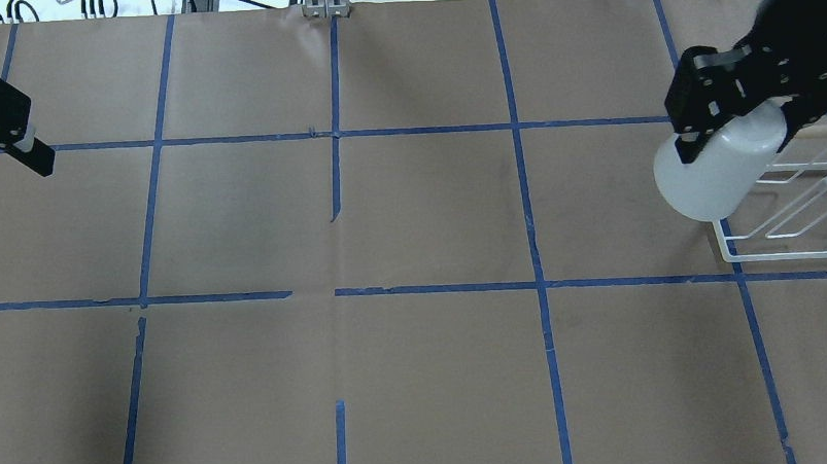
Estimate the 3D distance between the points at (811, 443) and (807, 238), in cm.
25.9
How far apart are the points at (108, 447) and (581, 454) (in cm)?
52.9
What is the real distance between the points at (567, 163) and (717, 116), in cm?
45.5
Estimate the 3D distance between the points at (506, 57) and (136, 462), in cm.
73.9
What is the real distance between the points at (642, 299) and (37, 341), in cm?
73.2
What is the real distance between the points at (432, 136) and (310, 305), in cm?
29.5
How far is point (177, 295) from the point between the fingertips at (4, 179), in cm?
37.1
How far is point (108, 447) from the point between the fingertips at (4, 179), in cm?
37.9
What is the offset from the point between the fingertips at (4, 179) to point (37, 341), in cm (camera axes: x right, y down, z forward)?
-10.9, 13.9, 33.8
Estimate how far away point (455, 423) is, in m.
0.805
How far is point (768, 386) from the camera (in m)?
0.807
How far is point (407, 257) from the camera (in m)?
0.900
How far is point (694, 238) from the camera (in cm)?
88.7
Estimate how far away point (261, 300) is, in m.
0.886
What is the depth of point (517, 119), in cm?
97.7
